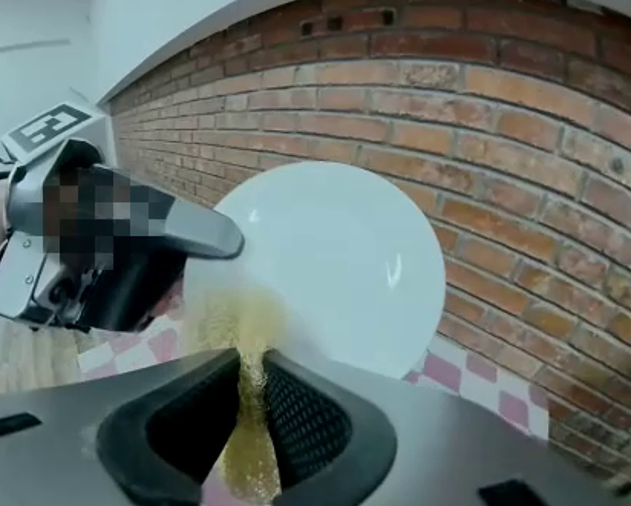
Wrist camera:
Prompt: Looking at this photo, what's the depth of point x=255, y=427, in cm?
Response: 10 centimeters, roughly.

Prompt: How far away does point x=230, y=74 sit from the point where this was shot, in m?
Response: Roughly 0.59 meters.

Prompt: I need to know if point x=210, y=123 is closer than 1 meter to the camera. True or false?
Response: True.

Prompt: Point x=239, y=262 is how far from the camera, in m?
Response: That's 0.14 meters.

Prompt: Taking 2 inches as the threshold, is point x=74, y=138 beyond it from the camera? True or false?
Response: True.

